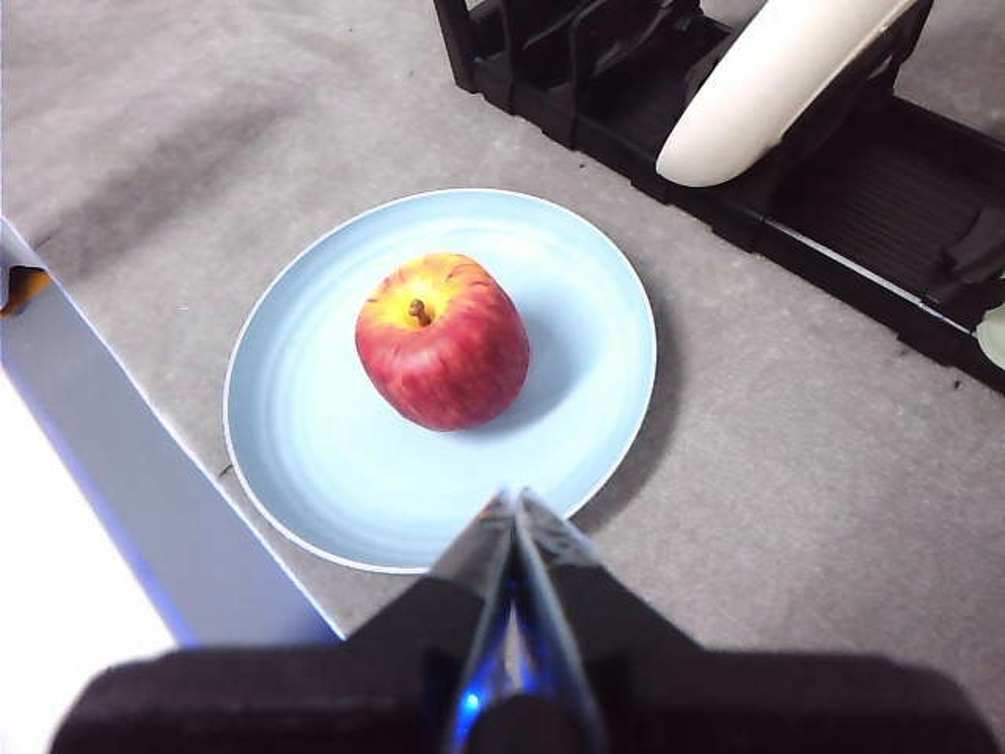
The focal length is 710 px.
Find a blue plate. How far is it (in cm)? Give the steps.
Location: (313, 456)
Edge pixels: (229, 452), (646, 297)
Span in pixels = √((646 − 229)² + (452 − 297)²) = 445 px
True span ≈ 19.9 cm
Depth = focal length × true span / span in pixels = 710 × 19.9 / 445 = 31.8 cm
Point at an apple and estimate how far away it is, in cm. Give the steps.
Location: (443, 341)
Edge pixels: (388, 276), (499, 412)
Span in pixels = √((499 − 388)² + (412 − 276)²) = 176 px
True span ≈ 7.4 cm
Depth = focal length × true span / span in pixels = 710 × 7.4 / 176 = 29.9 cm
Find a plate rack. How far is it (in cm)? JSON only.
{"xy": [880, 189], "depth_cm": 35.3}
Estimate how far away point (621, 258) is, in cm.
33.5
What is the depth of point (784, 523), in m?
0.284
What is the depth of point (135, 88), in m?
0.495
